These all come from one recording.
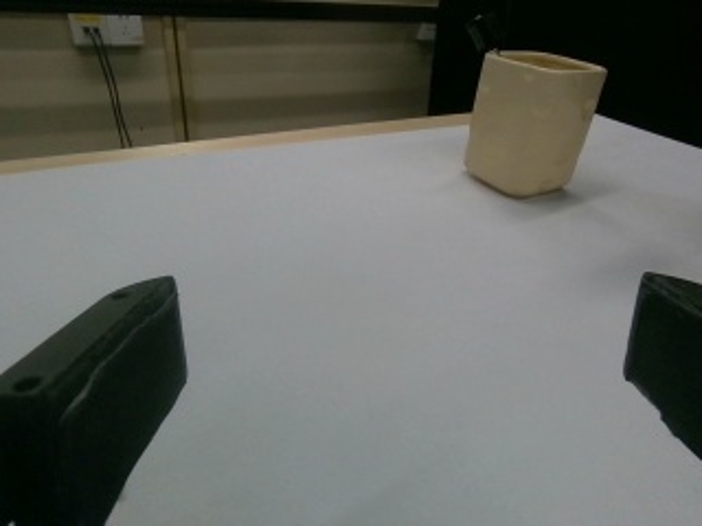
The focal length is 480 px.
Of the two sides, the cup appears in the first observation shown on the right.
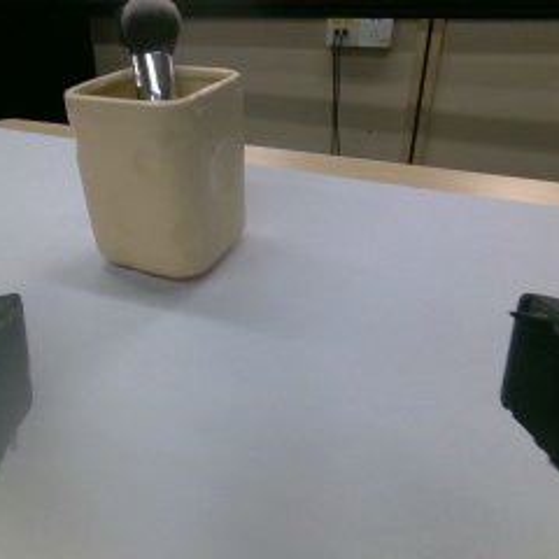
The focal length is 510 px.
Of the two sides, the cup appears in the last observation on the left.
